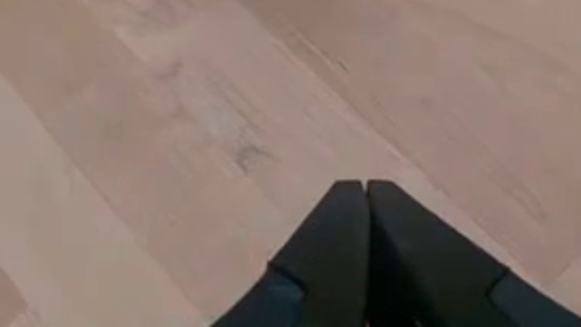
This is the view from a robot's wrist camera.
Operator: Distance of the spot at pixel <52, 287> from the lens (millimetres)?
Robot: 272
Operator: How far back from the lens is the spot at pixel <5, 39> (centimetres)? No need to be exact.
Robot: 30
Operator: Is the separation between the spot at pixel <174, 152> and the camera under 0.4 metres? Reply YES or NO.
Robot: YES.
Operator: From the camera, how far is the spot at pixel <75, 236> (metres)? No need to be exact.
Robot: 0.28
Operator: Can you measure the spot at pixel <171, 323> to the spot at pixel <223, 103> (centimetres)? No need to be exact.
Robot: 9
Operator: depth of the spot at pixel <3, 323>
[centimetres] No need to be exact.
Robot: 27
